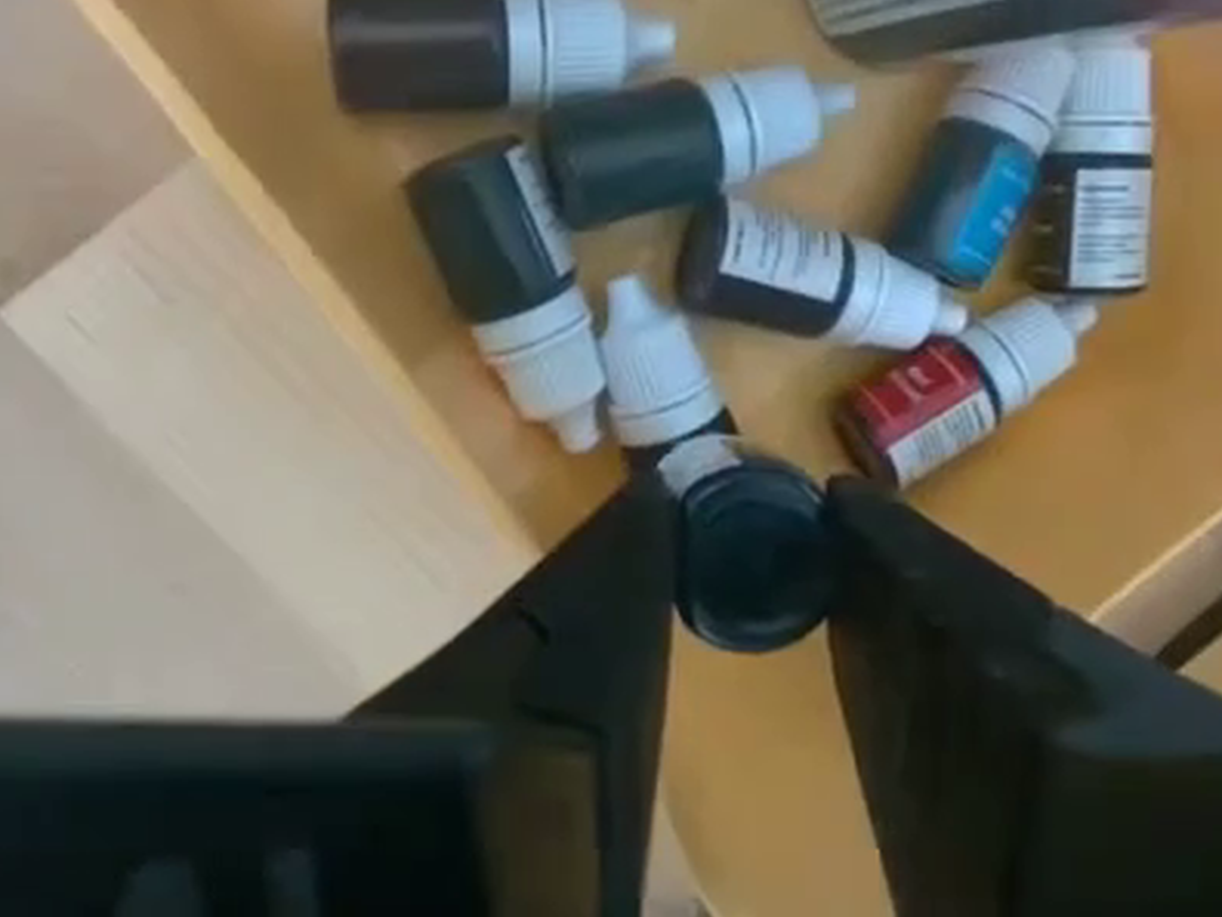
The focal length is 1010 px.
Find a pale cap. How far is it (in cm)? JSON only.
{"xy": [658, 384], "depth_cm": 15.2}
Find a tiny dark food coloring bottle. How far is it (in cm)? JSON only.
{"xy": [742, 554], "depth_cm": 11.0}
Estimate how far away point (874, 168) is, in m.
0.171
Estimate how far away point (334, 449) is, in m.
0.161
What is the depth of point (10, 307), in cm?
14.8
